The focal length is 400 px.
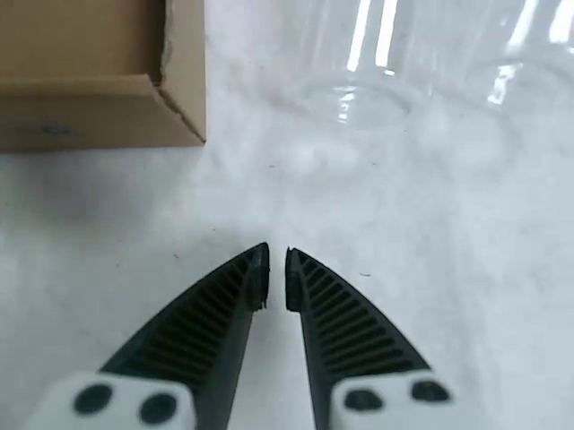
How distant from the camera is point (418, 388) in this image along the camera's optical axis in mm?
78

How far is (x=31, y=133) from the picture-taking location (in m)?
0.147

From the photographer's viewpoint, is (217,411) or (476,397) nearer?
(217,411)

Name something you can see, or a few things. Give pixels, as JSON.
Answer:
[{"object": "transparent bottles", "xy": [368, 63]}]

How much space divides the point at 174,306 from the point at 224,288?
0.017 meters

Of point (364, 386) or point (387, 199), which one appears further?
point (387, 199)

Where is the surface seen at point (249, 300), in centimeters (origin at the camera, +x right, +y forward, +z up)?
(-1.4, 12.3, -2.6)

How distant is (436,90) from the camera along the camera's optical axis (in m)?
0.202

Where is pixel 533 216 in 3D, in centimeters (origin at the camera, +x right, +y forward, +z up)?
(11.3, 19.2, -0.1)

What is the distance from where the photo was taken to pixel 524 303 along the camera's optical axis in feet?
0.615

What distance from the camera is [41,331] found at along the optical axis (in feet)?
0.595

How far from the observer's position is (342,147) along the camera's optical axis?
0.636 ft

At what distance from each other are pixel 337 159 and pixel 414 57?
0.212 ft

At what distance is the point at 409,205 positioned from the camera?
0.191m

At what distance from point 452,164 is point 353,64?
69mm

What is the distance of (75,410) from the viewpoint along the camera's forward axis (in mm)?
70

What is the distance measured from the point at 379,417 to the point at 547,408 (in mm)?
159
